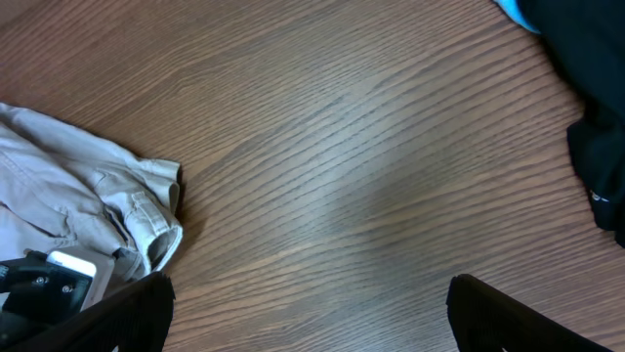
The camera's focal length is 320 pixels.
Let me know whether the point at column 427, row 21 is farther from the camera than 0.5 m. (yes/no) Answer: No
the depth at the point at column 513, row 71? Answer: 0.284 m
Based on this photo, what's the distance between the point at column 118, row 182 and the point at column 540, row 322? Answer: 0.360 m
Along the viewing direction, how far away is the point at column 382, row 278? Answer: 0.309 m
